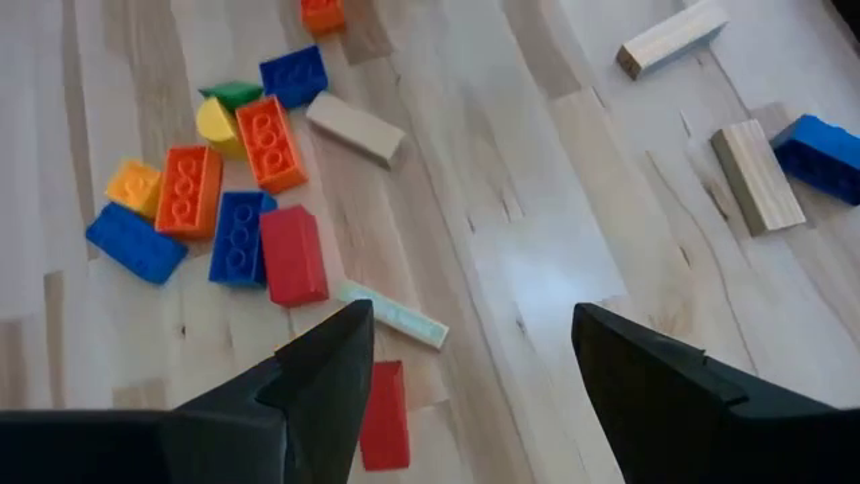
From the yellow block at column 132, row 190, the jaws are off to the right as seen in the photo.
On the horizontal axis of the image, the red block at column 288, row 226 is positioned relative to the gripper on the left.
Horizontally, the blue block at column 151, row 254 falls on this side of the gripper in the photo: left
